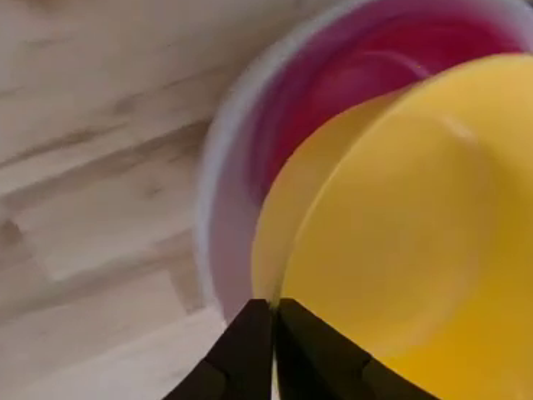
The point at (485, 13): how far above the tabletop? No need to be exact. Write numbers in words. Fifty-seven millimetres.
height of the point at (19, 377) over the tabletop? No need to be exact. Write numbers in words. Zero millimetres.
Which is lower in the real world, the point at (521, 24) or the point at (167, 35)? The point at (167, 35).
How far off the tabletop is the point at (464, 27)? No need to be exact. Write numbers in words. Fifty-five millimetres.
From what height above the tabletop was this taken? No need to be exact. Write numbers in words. One hundred ninety-eight millimetres.
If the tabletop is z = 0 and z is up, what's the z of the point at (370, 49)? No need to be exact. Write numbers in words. Fifty millimetres.
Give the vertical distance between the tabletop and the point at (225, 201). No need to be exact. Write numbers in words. Fifty-six millimetres.
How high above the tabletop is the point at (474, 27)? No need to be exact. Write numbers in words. Fifty-six millimetres.
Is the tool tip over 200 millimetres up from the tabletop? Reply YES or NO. NO.
